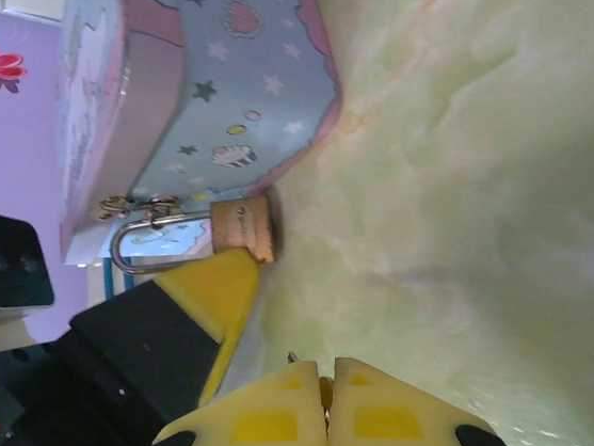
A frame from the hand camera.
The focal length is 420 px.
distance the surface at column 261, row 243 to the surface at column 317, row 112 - 0.062 m.
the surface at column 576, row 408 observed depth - 0.085 m.
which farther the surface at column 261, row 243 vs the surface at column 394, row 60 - The surface at column 261, row 243.
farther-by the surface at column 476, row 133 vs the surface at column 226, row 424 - 0.038 m.
